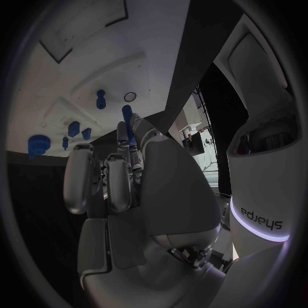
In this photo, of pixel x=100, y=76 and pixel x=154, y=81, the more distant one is pixel x=154, y=81.
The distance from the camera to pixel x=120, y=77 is 9.6 centimetres.
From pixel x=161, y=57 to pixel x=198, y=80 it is 12.4 centimetres.
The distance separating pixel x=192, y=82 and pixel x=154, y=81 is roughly 10.3 centimetres.
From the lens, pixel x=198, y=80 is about 16.1 centimetres away.
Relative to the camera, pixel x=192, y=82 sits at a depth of 16.7 centimetres.
